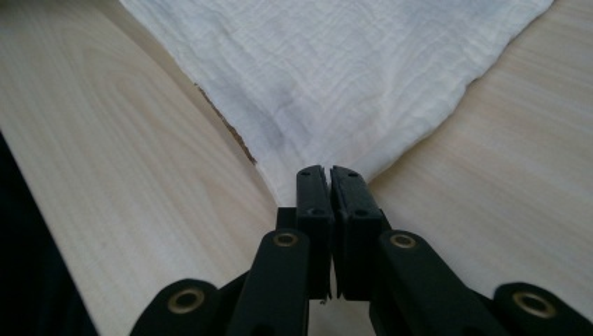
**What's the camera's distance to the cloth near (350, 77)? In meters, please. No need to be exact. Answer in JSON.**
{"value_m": 0.16}

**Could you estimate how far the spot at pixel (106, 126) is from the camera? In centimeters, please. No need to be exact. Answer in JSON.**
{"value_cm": 17}

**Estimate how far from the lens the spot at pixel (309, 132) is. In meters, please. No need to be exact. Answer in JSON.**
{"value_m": 0.15}

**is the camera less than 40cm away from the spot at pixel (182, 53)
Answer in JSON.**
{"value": true}

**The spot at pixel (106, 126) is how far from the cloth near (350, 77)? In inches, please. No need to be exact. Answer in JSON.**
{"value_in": 5}

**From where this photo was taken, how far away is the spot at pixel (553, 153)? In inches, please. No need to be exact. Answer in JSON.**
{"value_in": 5}

